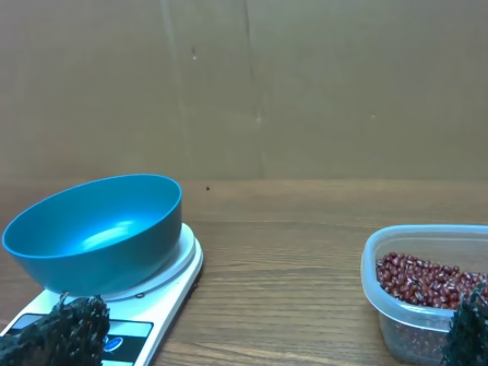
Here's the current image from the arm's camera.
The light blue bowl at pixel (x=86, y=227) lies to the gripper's left.
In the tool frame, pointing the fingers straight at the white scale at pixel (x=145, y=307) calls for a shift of 0.132 metres to the left and 0.174 metres down.
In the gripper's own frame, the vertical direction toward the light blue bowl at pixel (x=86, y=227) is down.
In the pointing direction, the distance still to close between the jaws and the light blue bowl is 0.286 metres.
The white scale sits 0.338 metres from the camera.
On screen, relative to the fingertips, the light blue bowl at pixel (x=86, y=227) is higher.
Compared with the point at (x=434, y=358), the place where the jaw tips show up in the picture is higher.
